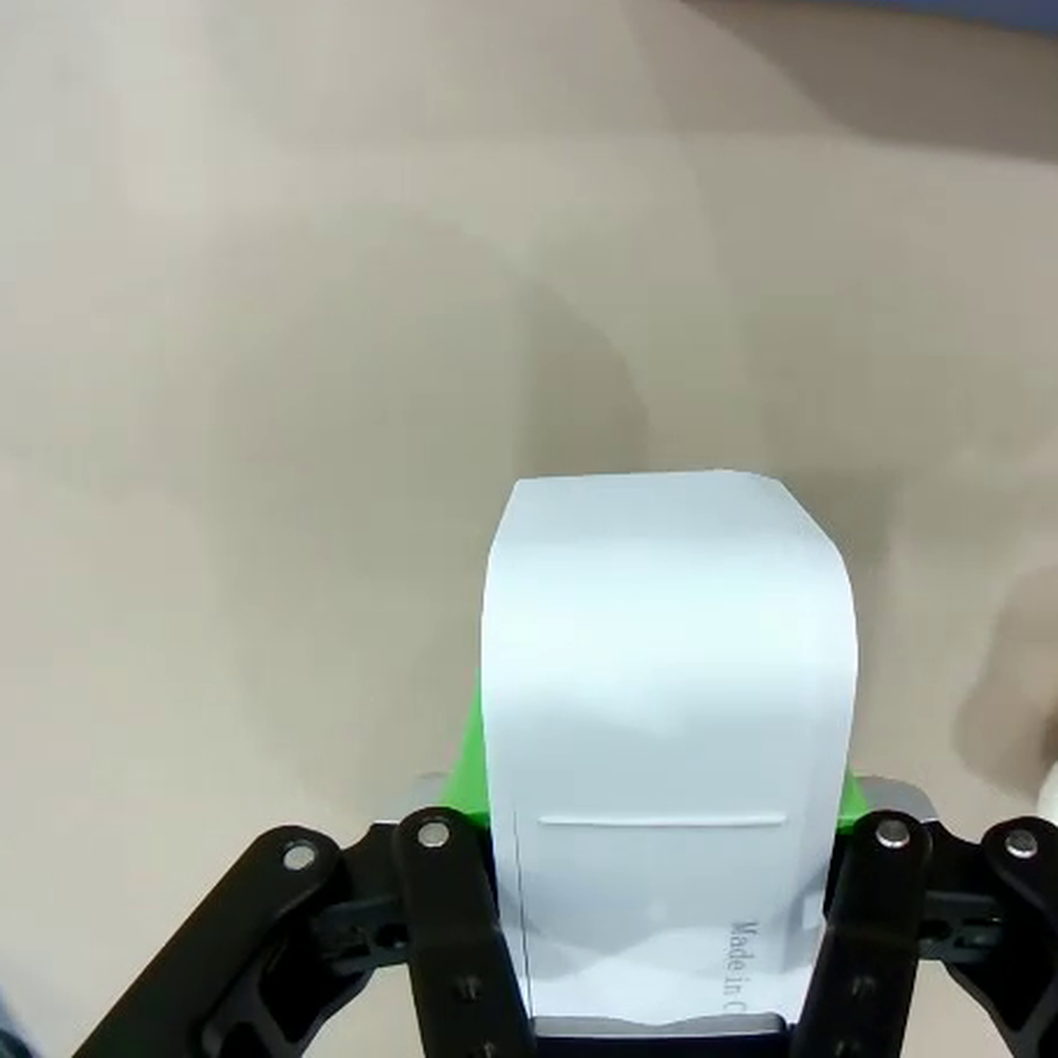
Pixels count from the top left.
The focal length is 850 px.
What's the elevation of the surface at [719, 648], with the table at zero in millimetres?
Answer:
95
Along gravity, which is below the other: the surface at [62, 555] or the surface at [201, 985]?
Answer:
surface at [62, 555]
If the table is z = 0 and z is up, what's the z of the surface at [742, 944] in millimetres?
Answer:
97
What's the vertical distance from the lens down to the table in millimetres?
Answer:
182
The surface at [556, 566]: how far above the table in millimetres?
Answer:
87
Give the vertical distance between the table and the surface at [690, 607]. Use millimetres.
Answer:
92
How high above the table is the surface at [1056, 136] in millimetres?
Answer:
0
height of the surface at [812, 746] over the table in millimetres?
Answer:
97
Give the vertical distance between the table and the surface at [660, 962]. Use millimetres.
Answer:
97
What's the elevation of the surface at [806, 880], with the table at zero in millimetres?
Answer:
98
